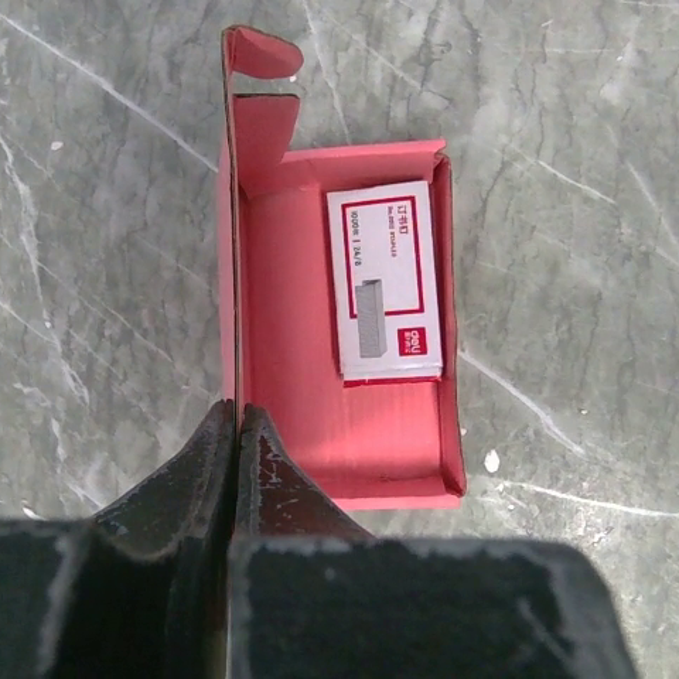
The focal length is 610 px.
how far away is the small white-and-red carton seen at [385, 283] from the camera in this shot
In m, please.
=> Roughly 0.227 meters from the viewpoint.
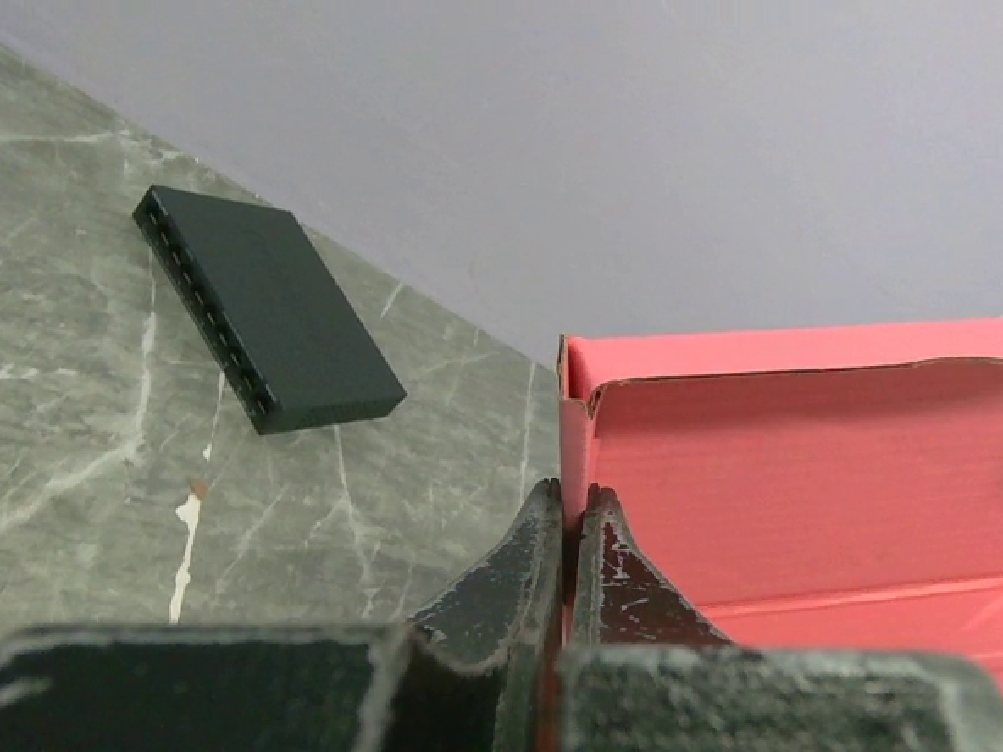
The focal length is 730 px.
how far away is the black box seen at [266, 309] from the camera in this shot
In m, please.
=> Roughly 0.424 meters from the viewpoint.
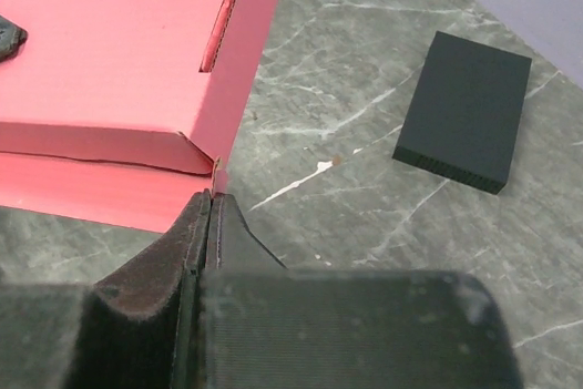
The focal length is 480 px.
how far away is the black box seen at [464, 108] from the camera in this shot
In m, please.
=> Roughly 0.468 meters from the viewpoint.
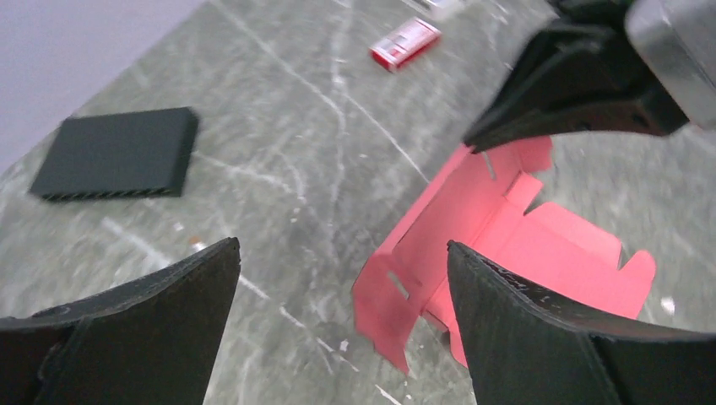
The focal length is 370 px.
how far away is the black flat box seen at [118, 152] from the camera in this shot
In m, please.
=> Roughly 0.380 meters from the viewpoint.
